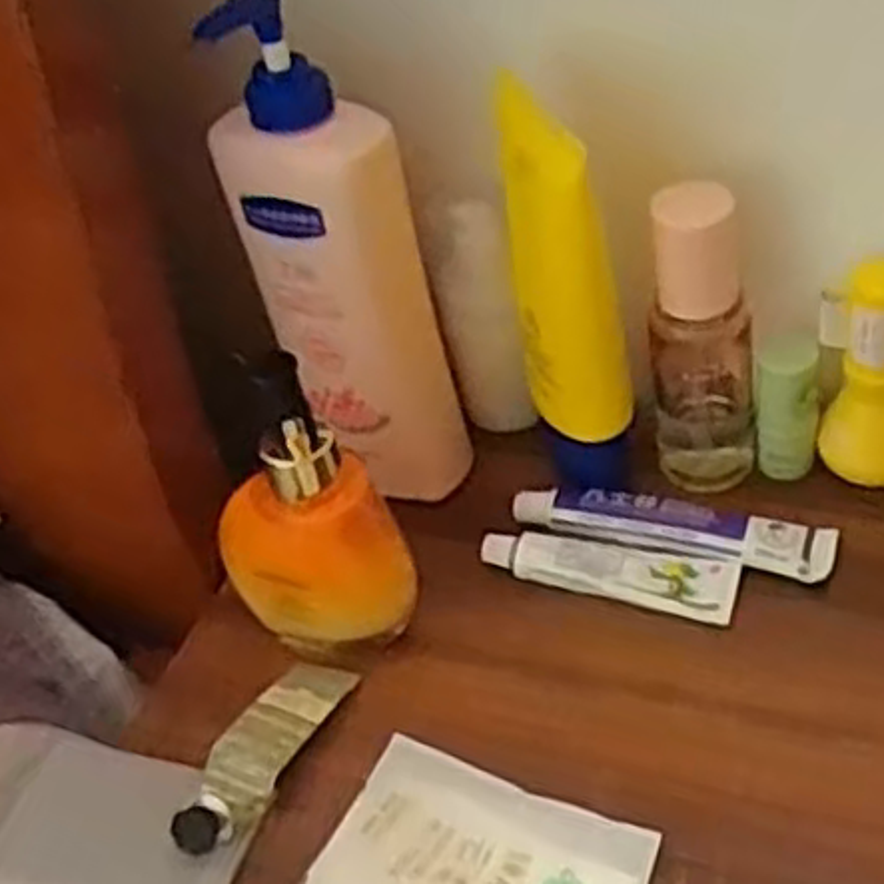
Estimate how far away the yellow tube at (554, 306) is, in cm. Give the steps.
Edges: (513, 74), (582, 491)
Actual size ≈ 16.7 cm
Apparent size = sqrt((582 - 513)^2 + (491 - 74)^2) = 423 px
Focal length ≈ 1270 px
Distance = focal length * actual size / apparent size = 1270 * 16.7 / 423 = 50.1 cm
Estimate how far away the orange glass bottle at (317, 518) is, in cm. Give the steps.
Edges: (248, 364), (408, 625)
Actual size ≈ 11.4 cm
Apparent size = sqrt((408 - 248)^2 + (625 - 364)^2) = 306 px
Distance = focal length * actual size / apparent size = 1270 * 11.4 / 306 = 47.3 cm
